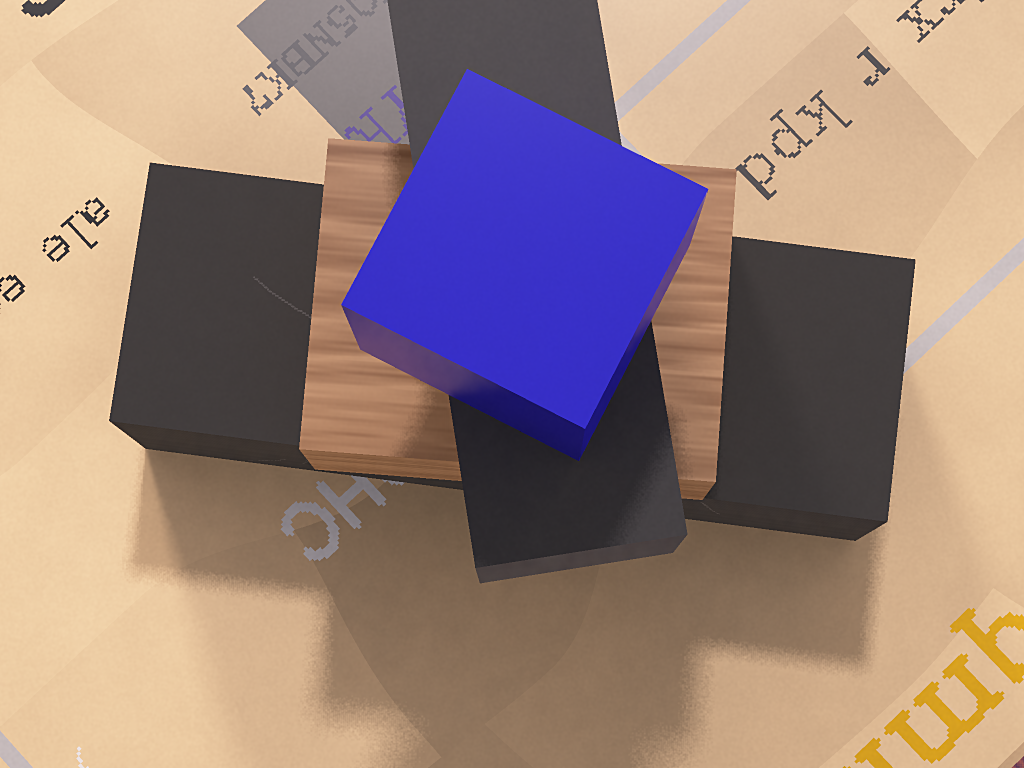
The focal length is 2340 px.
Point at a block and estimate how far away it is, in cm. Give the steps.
Position in the image: (522, 264)
Endpoints: (397, 199), (647, 327)
Size in the image = √((647 − 397)² + (327 − 199)²) = 281 px
True size ≈ 3.5 cm
Distance from the camera = focal length × true size ÷ size in the image = 2340 × 3.5 ÷ 281 = 29.1 cm
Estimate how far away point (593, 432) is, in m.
0.317
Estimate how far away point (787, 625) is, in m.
0.409
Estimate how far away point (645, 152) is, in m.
0.422
